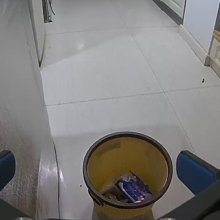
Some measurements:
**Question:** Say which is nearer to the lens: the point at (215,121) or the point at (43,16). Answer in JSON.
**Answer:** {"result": "point at (215,121)"}

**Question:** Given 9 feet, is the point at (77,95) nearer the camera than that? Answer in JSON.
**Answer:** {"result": true}

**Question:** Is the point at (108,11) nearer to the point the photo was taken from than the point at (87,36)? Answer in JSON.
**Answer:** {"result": false}

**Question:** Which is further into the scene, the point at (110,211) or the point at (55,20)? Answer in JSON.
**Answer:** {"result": "point at (55,20)"}

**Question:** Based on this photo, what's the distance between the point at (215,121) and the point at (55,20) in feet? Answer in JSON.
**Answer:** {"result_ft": 5.0}

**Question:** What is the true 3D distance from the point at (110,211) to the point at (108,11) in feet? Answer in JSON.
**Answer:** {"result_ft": 6.1}

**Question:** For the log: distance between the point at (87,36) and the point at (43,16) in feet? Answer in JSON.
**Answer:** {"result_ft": 1.3}

